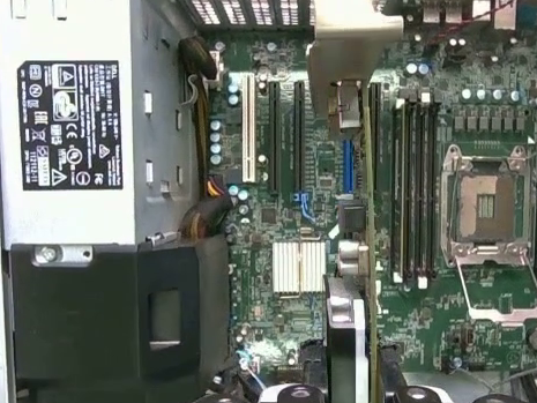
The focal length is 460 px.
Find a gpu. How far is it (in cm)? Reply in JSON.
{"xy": [348, 366], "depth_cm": 13.3}
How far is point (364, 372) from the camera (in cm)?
13.3
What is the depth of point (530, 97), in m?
0.378
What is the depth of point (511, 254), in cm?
37.9
